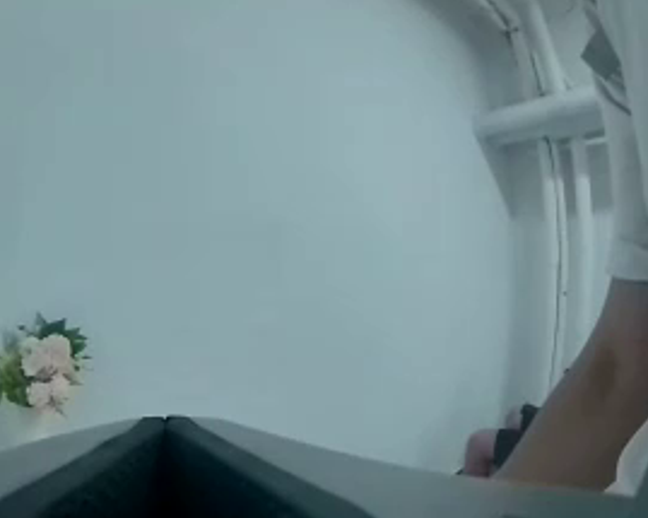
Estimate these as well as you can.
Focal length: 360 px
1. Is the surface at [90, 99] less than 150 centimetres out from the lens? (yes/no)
Yes.
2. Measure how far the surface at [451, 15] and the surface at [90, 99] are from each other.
Around 2252 millimetres, point to point.
